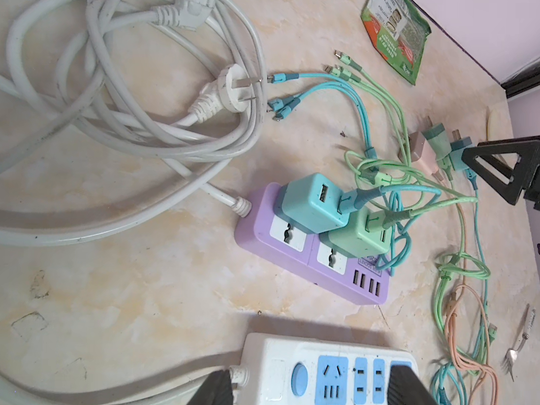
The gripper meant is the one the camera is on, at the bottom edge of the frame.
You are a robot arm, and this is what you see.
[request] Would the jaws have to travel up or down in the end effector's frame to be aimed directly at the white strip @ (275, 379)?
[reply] down
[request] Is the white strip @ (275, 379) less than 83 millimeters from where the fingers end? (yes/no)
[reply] no
